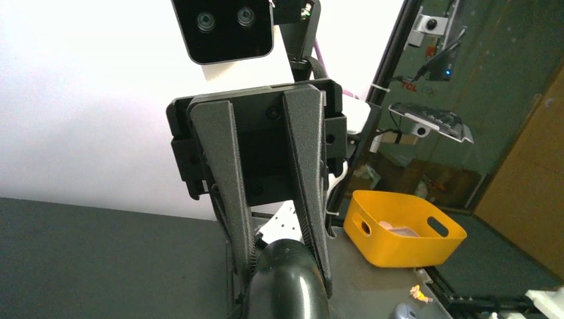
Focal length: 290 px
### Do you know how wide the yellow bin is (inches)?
12.7 inches wide.

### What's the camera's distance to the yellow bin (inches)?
28.5 inches or so.

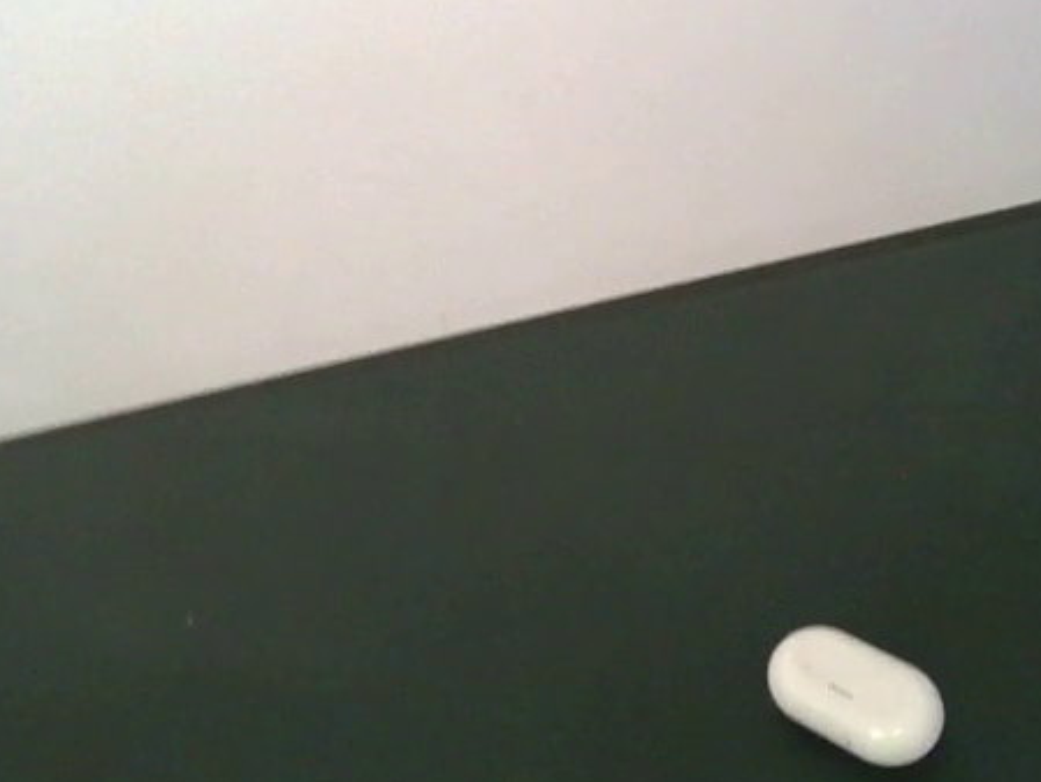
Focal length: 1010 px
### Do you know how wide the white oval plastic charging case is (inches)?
1.5 inches wide.

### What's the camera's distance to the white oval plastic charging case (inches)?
14.6 inches or so.

